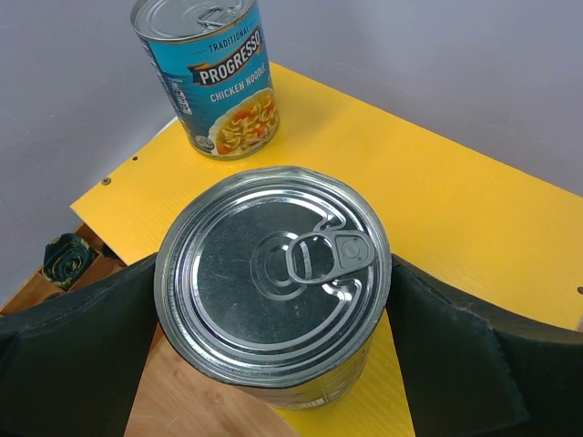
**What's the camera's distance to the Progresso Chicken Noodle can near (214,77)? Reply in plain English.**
The distance from the camera to the Progresso Chicken Noodle can near (214,77) is 9.2 in.

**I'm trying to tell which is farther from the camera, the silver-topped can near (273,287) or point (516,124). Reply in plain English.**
Comparing how far the silver-topped can near (273,287) and point (516,124) are from the camera, the farther is point (516,124).

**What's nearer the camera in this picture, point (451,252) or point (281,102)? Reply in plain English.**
Out of point (451,252) and point (281,102), closest to the camera is point (451,252).

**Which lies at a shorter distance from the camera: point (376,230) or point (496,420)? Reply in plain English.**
Between point (376,230) and point (496,420), the one more in the foreground is point (496,420).

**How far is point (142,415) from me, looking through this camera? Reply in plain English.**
In this image, the depth of point (142,415) is roughly 20.6 in.

